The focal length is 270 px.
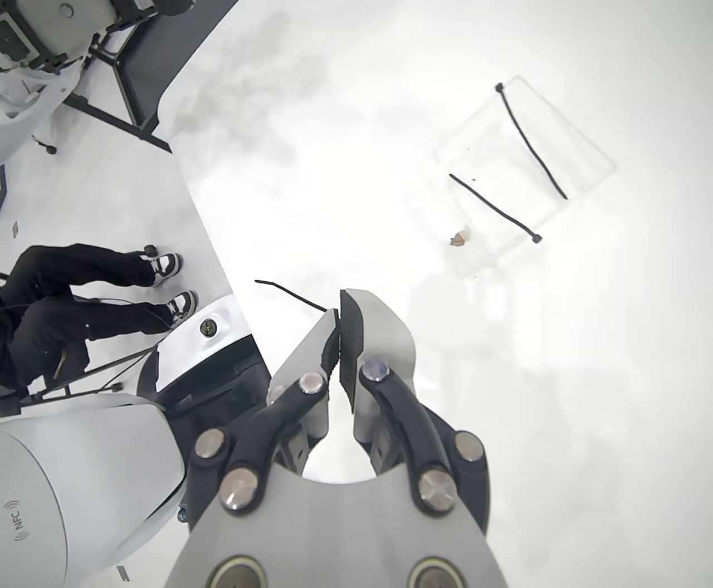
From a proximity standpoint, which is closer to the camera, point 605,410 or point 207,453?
point 207,453

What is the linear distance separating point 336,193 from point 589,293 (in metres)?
0.234

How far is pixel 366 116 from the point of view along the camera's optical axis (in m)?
0.262

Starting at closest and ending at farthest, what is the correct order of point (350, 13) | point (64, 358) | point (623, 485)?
1. point (623, 485)
2. point (350, 13)
3. point (64, 358)

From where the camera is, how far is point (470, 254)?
227 mm

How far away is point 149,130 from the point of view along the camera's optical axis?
69.3cm

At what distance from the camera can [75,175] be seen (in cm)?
142.0

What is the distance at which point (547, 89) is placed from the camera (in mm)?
204

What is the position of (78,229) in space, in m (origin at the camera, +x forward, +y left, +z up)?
(1.378, 1.480, 0.286)

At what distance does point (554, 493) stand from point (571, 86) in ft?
1.072

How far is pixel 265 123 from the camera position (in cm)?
30.8

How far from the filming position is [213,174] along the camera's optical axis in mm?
339

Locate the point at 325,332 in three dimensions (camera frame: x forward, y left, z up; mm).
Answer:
(109, 10, -20)

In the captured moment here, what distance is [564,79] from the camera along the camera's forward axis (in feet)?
0.651

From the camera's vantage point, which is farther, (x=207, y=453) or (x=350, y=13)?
(x=350, y=13)

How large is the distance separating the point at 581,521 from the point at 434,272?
0.235 m

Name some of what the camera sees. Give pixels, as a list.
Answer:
- clear plastic sheet [579, 150]

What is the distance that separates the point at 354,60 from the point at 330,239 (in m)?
0.185
